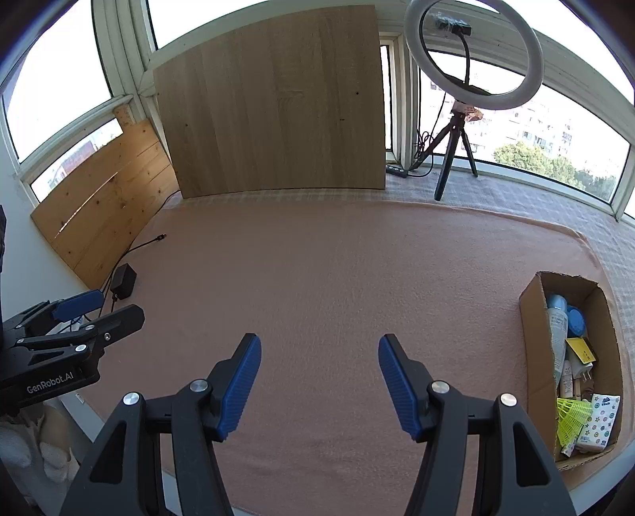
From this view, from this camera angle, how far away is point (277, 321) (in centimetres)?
32.0

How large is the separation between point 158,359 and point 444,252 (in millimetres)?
476

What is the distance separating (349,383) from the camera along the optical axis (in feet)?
0.839

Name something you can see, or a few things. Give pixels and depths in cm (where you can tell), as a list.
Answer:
- yellow-green shuttlecock (572, 416)
- pink cloth (337, 278): 35.0 cm
- tissue pack (599, 422)
- cardboard box (533, 317)

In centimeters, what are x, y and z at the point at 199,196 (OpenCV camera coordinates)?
(-32.2, -21.7, 58.3)

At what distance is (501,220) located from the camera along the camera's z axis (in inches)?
14.84

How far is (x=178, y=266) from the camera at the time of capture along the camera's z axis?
420 mm

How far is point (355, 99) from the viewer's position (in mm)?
367

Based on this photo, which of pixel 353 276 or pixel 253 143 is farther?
pixel 253 143

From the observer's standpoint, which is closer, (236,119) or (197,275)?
(197,275)

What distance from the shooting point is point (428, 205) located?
1.382 ft

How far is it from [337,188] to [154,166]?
0.538 m

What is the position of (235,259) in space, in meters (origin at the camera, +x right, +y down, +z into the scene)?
(-0.143, -0.029, 0.405)

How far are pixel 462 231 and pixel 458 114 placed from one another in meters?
0.239

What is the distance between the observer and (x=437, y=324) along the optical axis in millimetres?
281

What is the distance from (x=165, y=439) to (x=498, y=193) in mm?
780

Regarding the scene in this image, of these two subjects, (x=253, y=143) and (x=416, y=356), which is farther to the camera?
(x=253, y=143)

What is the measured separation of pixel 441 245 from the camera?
0.360 m
